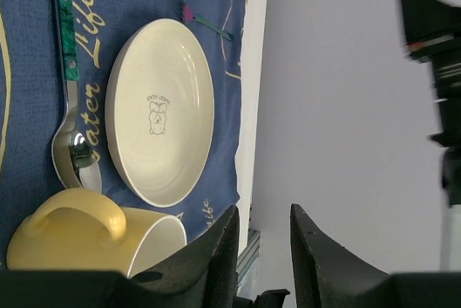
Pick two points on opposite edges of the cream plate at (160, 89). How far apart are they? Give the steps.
Actual size ≈ 18.8 cm
Opposite edges: (159, 19), (159, 206)
Apparent size = 206 - 19 = 187 px
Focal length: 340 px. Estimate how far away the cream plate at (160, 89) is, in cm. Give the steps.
Distance = focal length · actual size / apparent size = 340 · 18.8 / 187 = 34.2 cm
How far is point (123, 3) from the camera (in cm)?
30.2
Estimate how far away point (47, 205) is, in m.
0.199
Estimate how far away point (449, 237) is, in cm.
46.3
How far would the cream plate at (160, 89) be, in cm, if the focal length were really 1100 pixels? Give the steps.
Distance = focal length · actual size / apparent size = 1100 · 18.8 / 187 = 110.6 cm
